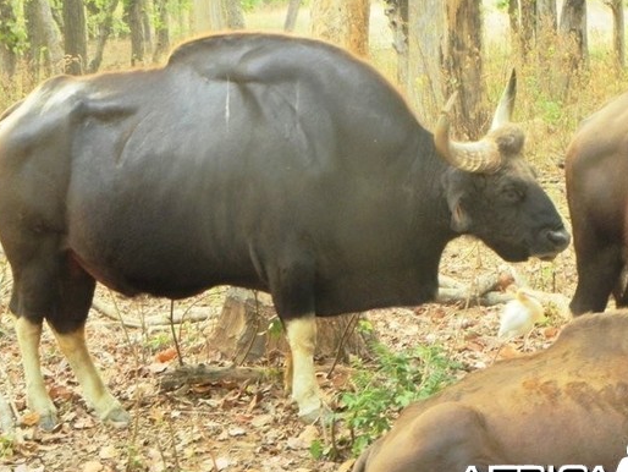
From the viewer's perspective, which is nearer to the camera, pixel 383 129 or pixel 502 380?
pixel 502 380

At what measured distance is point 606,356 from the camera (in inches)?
201

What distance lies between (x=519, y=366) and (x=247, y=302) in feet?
12.2

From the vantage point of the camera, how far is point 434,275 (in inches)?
298

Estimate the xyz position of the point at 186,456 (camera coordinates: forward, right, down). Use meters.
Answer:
(6.91, -0.72, 1.24)

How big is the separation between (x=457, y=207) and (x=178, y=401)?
228cm

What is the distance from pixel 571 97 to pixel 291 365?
804cm

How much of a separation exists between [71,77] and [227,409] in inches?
94.4

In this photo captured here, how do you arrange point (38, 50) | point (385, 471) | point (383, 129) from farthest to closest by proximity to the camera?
point (38, 50) > point (383, 129) > point (385, 471)

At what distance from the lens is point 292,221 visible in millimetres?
7248

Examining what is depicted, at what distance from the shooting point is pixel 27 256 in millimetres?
7843

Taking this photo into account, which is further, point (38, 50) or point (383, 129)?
point (38, 50)

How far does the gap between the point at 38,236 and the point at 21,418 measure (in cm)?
117

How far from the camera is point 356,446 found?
6.49 meters

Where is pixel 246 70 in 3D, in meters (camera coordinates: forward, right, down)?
(7.57, -0.42, -1.02)

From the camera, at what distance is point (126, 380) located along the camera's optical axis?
28.7 ft

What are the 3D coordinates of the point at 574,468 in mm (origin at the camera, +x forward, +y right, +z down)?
(4895, 1043, 930)

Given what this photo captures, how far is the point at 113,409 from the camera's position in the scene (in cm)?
788

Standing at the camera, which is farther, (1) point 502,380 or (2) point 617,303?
(2) point 617,303

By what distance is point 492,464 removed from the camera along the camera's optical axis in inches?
193

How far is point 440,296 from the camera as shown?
9.78 meters

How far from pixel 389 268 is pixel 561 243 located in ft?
3.42

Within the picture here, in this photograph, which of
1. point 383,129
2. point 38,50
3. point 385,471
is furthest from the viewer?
point 38,50
